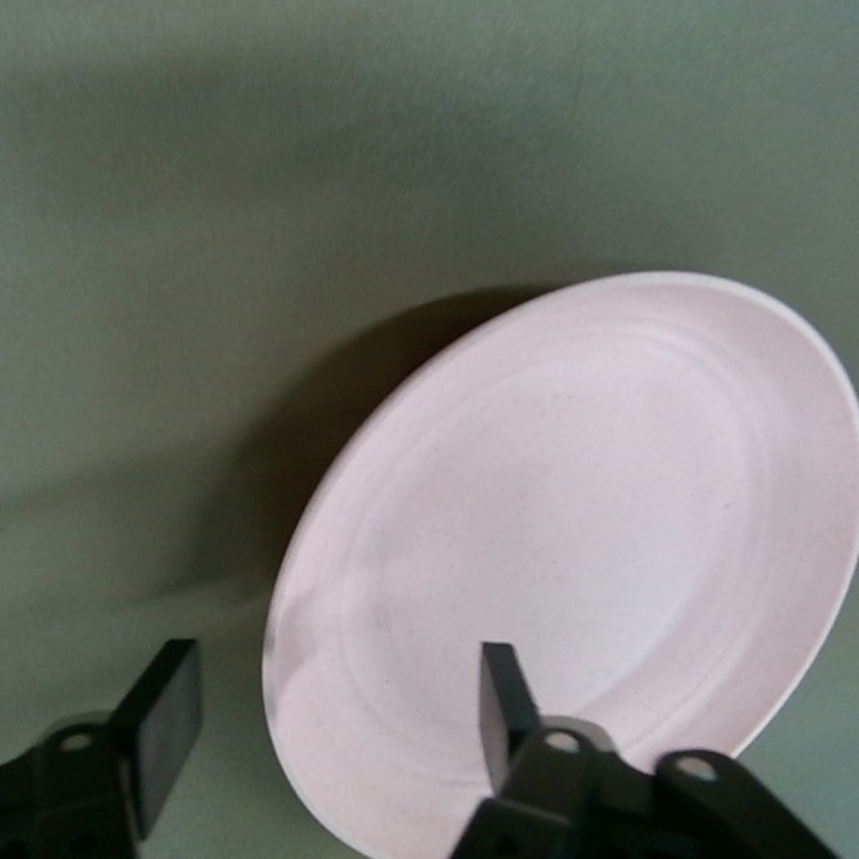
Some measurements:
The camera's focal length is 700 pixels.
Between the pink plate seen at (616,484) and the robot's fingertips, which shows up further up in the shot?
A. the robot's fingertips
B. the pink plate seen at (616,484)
B
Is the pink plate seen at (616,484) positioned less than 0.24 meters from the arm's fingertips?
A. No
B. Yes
B
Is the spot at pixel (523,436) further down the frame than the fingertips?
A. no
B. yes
A
